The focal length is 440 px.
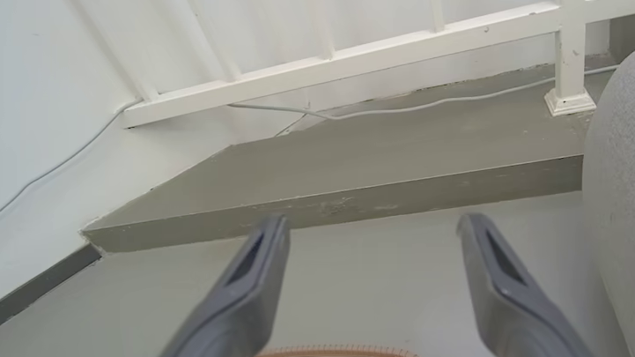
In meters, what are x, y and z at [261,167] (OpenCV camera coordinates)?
(-0.119, -0.024, 0.944)

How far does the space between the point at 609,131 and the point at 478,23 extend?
0.37 m

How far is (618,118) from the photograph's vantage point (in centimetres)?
35.5

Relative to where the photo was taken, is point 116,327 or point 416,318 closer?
point 416,318

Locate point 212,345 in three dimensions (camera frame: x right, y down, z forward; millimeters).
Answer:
(-18, 28, 74)

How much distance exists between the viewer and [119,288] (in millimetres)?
896

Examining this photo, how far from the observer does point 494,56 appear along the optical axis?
91.4 cm

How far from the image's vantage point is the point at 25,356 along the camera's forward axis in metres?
0.83

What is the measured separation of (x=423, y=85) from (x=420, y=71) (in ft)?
0.11

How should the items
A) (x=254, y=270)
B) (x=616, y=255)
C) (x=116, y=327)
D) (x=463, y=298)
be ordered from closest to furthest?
(x=254, y=270), (x=616, y=255), (x=463, y=298), (x=116, y=327)

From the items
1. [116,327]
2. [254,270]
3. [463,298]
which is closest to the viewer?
[254,270]

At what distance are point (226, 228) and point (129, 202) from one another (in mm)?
272

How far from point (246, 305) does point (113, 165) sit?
38.36 inches

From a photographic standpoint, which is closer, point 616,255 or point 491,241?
point 491,241

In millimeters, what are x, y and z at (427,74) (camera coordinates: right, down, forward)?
(253, -238, 978)

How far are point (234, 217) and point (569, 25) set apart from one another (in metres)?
0.67

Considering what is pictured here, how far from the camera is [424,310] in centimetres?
59.6

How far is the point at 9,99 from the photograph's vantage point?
0.82 metres

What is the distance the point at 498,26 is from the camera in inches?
26.34

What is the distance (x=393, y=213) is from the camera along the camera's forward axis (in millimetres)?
772

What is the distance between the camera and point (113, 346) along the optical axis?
771 millimetres

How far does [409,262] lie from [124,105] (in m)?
0.66

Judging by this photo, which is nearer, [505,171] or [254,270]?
[254,270]
